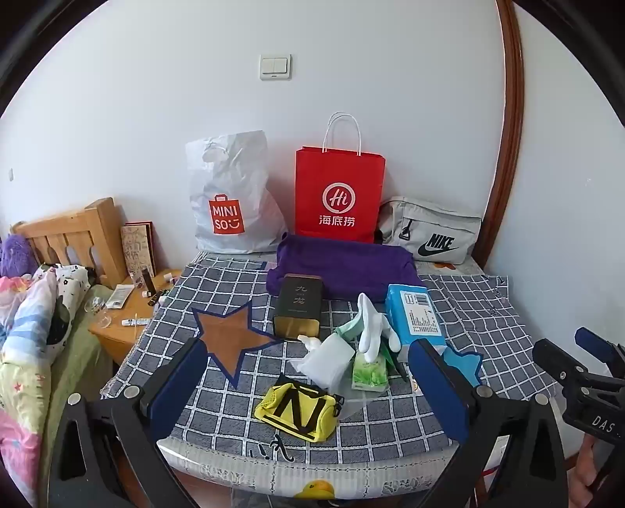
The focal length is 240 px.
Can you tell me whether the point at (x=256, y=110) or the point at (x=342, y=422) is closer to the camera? the point at (x=342, y=422)
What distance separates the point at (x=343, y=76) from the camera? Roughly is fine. 20 in
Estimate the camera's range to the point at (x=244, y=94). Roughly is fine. 21 in
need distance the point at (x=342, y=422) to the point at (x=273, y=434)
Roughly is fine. 4 in
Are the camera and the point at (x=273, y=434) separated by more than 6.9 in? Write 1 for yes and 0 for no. 1
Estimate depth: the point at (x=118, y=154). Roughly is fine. 23 in
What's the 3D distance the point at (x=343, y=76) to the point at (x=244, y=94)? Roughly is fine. 11 in
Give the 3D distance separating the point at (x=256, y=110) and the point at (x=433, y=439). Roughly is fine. 33 in
